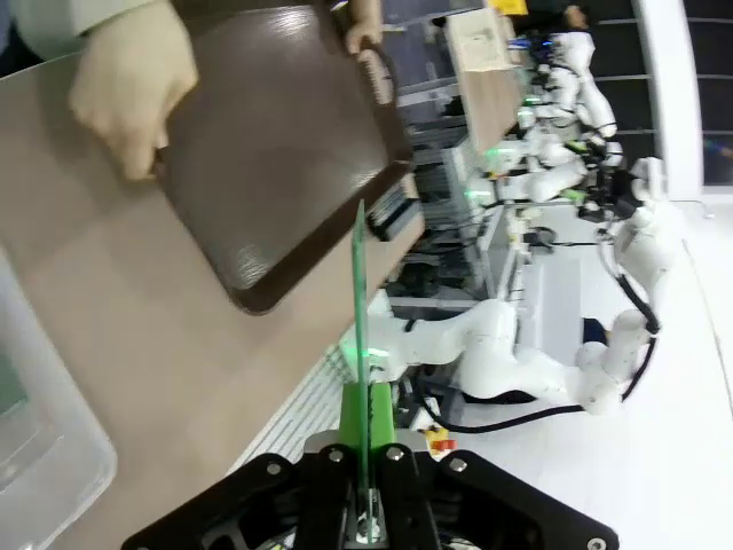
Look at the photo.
(1) How far away does point (147, 197) sit from the point where this was shot in millimeters?
Solution: 451 mm.
(2) Which of the two, point (435, 212) or point (522, 453), is further from the camera?
Solution: Point (522, 453).
(3) does point (302, 222) sit further than 300 mm away from the lens
Write 1 for yes and 0 for no.
Solution: 1
(4) dist point (302, 222) to point (147, 197) in millimeters?
Solution: 200 mm.
(5) does point (313, 78) sit closer to the lens than point (668, 468) does
Write 1 for yes and 0 for no.
Solution: 1
(6) Distance of point (178, 407) from camera < 200 mm? Write 1 for yes and 0 for no.
Solution: 0
